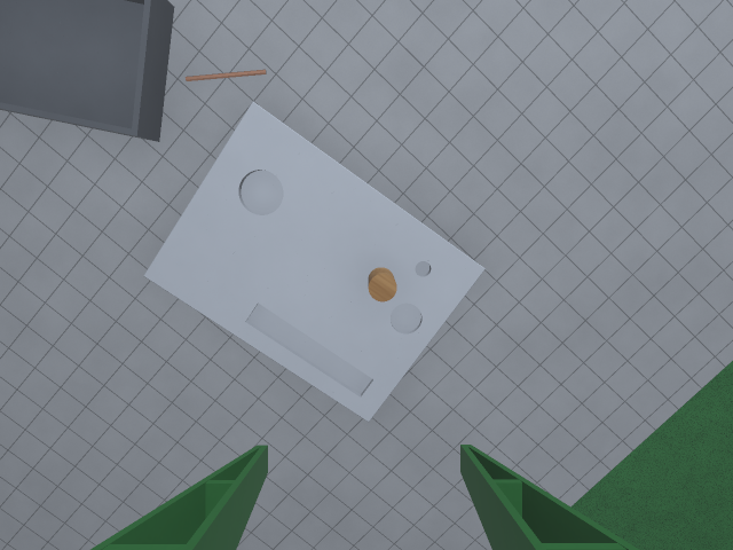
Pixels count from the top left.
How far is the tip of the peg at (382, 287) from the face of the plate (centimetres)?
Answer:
about 2.7 centimetres
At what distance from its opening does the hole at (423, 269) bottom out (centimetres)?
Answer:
about 0.6 centimetres
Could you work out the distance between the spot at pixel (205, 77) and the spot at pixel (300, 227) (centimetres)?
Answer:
about 12.2 centimetres
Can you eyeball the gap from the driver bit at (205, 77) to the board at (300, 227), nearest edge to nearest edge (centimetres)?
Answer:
about 2.0 centimetres
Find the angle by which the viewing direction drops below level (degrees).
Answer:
about 80°
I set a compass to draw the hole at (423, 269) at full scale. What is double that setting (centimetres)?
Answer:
about 1.2 centimetres
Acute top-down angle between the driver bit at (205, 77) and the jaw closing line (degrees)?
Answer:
about 5°
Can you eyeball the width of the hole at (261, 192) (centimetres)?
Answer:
about 3.1 centimetres
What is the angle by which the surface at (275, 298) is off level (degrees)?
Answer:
about 0°
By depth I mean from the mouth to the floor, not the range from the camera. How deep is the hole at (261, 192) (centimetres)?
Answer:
about 0.6 centimetres
